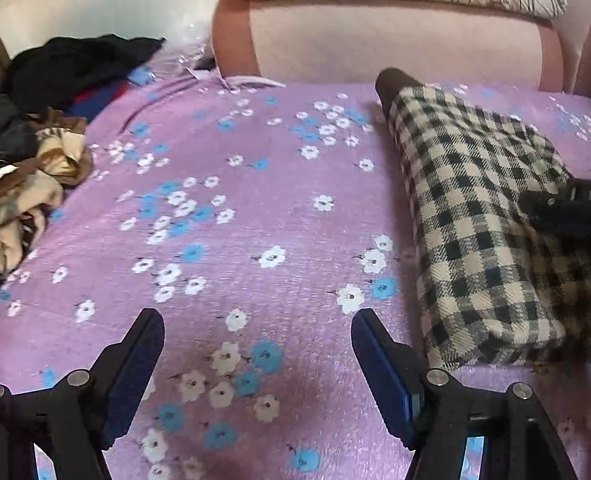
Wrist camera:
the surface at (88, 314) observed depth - 26.4 centimetres
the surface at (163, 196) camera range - 36.9 centimetres
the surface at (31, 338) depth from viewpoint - 24.3 centimetres
